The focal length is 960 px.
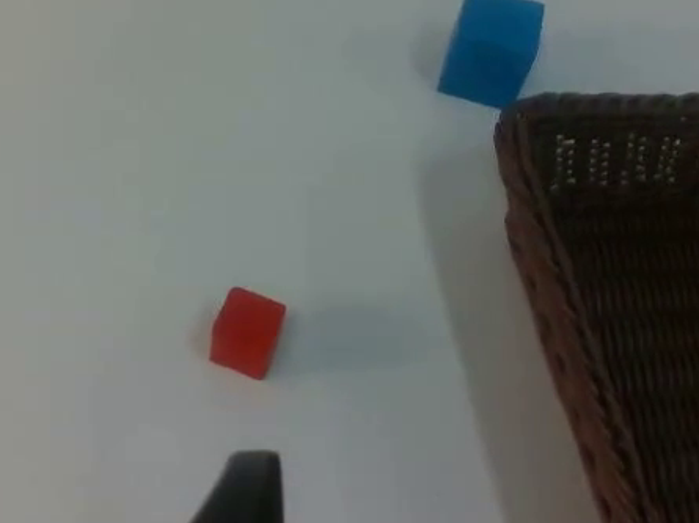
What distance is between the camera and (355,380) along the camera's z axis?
47.7cm

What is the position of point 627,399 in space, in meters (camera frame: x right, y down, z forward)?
(0.137, 0.068, 0.486)

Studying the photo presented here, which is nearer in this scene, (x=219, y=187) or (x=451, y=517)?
(x=451, y=517)

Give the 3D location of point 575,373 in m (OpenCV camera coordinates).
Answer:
(0.100, 0.049, 0.433)

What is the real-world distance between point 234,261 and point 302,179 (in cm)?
7.1

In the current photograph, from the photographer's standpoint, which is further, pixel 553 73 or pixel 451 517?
pixel 553 73

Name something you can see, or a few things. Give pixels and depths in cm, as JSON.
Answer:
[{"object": "dark brown wicker basket", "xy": [679, 330], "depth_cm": 51.7}, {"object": "small red block", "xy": [248, 330], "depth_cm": 44.6}]

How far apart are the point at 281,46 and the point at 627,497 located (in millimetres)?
353

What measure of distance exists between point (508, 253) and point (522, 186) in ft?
0.227

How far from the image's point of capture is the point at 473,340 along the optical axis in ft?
1.654

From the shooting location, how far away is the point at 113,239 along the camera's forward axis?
50.0 cm

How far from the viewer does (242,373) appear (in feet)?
1.529

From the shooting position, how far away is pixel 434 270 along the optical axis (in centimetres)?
52.6

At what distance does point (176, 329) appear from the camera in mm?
475

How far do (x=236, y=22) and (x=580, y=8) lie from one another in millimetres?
246

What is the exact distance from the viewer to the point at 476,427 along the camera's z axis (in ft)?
1.554

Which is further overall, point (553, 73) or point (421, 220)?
point (553, 73)

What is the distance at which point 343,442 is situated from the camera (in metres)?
0.456
